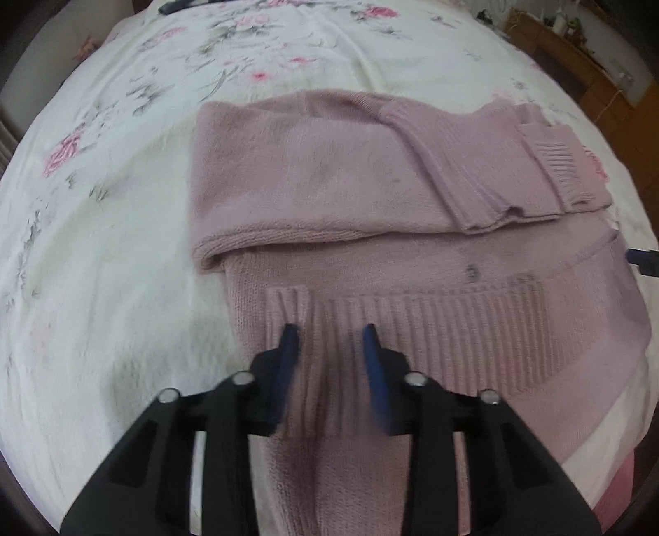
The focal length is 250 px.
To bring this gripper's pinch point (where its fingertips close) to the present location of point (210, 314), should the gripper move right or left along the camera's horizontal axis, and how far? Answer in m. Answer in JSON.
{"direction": "left", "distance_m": 0.068}

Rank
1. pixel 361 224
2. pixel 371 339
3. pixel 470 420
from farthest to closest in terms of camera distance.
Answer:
pixel 361 224, pixel 371 339, pixel 470 420

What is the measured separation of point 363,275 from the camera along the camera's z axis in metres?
0.148

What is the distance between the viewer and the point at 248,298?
134mm

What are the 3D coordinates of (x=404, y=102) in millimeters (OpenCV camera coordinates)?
(71, -163, 198)

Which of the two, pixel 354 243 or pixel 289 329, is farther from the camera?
pixel 354 243

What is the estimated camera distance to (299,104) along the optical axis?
20.3cm

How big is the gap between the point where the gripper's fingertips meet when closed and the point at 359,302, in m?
0.026

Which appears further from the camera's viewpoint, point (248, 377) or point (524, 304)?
point (524, 304)

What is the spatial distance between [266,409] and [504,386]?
0.475 ft

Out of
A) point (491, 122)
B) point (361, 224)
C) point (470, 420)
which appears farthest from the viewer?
point (491, 122)

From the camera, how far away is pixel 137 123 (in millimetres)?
185

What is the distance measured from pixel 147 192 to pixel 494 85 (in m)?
0.479

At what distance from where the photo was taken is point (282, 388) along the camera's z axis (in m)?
0.078

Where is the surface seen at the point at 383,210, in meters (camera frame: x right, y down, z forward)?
(0.035, -0.040, 0.162)

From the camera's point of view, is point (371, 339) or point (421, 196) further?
point (421, 196)

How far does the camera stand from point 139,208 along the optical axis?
0.150m

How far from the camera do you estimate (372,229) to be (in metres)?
0.155

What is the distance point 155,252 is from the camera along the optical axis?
0.459ft

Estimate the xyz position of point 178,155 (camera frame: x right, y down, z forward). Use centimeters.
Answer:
(-12.9, -9.7, 16.9)

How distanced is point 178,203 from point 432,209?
0.182 metres

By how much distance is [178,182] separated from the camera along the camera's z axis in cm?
16.0

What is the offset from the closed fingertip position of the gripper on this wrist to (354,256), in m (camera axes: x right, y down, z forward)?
(0.014, -0.044, 0.021)

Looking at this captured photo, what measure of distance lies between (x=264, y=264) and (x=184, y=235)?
0.061m

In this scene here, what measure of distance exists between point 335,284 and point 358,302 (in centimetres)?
1.7

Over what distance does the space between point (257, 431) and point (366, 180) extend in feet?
0.546

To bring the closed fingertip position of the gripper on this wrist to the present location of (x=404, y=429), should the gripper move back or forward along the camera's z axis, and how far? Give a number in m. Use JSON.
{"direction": "back", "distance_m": 0.068}
